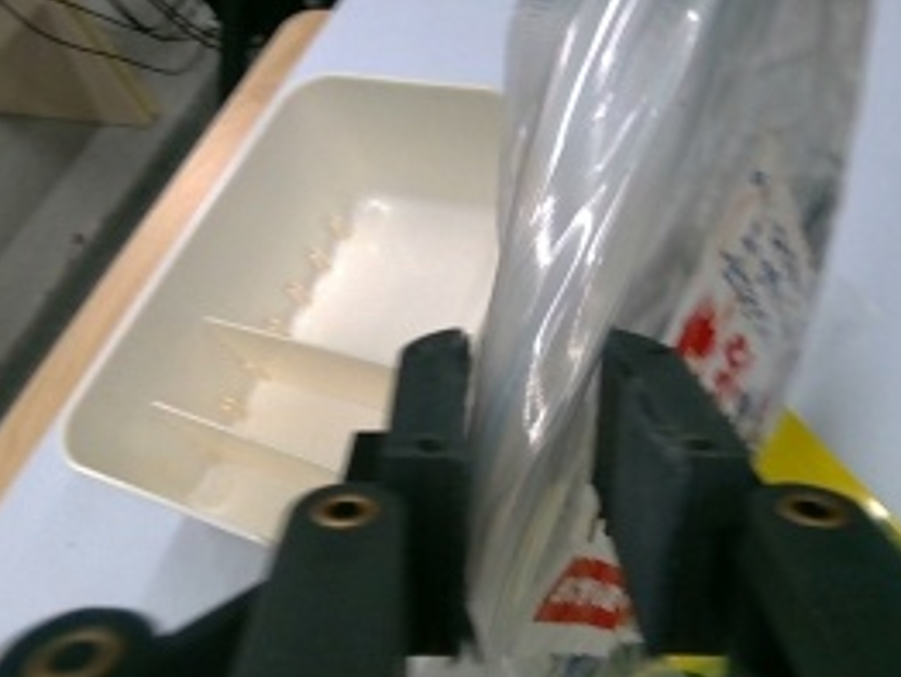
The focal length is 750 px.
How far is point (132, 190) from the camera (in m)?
1.552
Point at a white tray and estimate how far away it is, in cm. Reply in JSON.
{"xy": [328, 262], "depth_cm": 43.7}
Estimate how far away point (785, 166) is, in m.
0.137
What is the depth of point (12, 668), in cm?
5.7
